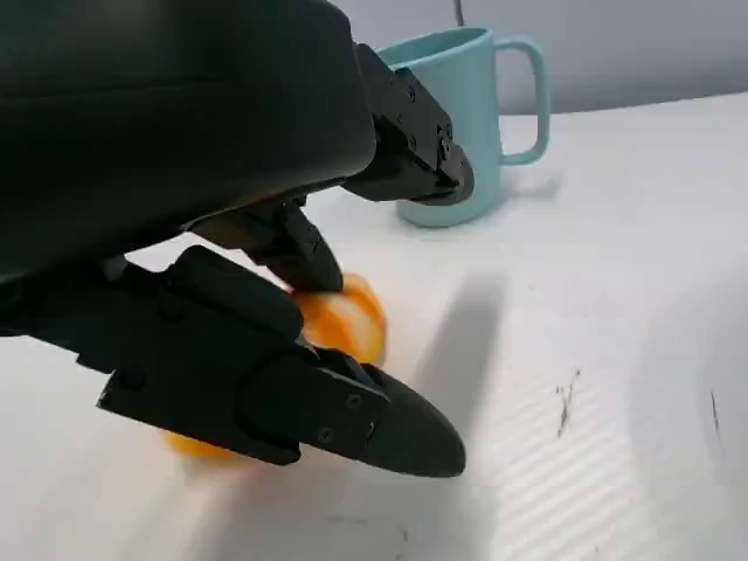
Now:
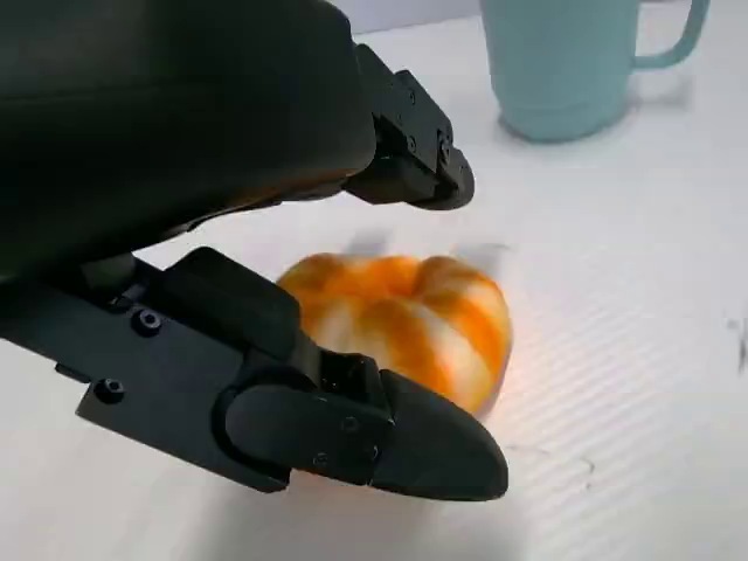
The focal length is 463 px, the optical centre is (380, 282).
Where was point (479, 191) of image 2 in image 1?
[368, 271]
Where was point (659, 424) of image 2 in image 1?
[480, 487]
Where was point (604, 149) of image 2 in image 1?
[482, 234]
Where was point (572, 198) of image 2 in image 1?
[445, 277]
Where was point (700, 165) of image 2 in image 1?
[558, 247]
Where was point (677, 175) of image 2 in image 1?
[537, 257]
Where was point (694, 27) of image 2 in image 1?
[543, 133]
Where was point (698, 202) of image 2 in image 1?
[550, 280]
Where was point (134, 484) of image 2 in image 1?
out of view
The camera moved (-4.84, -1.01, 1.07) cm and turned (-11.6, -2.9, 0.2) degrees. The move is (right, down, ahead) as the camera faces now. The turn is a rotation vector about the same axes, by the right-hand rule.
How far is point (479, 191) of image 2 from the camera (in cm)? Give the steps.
Same point in image 1: (368, 271)
Lens distortion: small
Without the rotation = (368, 271) rotated by (11.6, 2.9, -0.2) degrees = (391, 175)
Parallax in x = 391 - 479 = -88 px
Pixels from centre = 391 - 380 = 11 px
Depth = (focal length * move right - pixels from centre * move ahead) / parallax = (463 * (-4.84) - 11 * 1.07) / (-88) = (-2240.92 - 11.77) / (-88) = -2252.69 / (-88) = 25.6 cm
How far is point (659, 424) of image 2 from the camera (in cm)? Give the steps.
Same point in image 1: (480, 487)
Lens distortion: small
Without the rotation = (480, 487) rotated by (11.6, 2.9, -0.2) degrees = (498, 384)
Parallax in x = 498 - 659 = -161 px
Pixels from centre = 498 - 380 = 118 px
Depth = (focal length * move right - pixels from centre * move ahead) / parallax = (463 * (-4.84) - 118 * 1.07) / (-161) = (-2240.92 - 126.26) / (-161) = -2367.18 / (-161) = 14.7 cm
